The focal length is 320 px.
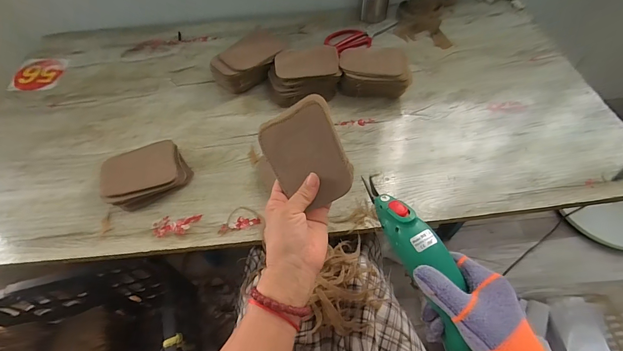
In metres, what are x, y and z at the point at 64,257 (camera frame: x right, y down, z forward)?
(-0.359, 0.118, 0.463)

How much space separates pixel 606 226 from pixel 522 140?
2.586ft

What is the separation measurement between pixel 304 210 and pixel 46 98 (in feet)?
2.170

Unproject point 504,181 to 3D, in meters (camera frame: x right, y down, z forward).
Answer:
(0.315, 0.010, 0.519)

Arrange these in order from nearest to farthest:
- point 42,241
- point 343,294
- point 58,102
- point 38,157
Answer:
point 343,294 < point 42,241 < point 38,157 < point 58,102

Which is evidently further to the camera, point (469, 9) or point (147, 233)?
point (469, 9)

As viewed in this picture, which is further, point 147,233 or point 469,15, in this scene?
point 469,15

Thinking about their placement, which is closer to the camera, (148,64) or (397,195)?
(397,195)

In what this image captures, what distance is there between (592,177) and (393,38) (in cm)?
48.4

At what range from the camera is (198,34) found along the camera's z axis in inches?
31.33

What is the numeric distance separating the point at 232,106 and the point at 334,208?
30.2 centimetres

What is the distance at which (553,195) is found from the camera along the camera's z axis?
50.6 cm

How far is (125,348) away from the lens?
63.3 centimetres

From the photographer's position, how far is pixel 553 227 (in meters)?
1.018

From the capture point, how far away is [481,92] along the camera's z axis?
0.646m

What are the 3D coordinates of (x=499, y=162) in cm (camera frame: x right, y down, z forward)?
(32.0, -2.1, 54.1)

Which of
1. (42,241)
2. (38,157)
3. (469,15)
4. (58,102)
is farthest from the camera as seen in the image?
(469,15)

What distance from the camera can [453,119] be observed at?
1.979 ft

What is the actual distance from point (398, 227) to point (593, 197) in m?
0.386

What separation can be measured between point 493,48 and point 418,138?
34.3cm

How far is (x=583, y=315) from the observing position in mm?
724

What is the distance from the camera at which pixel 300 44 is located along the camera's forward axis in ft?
2.439

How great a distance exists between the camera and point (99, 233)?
484 millimetres
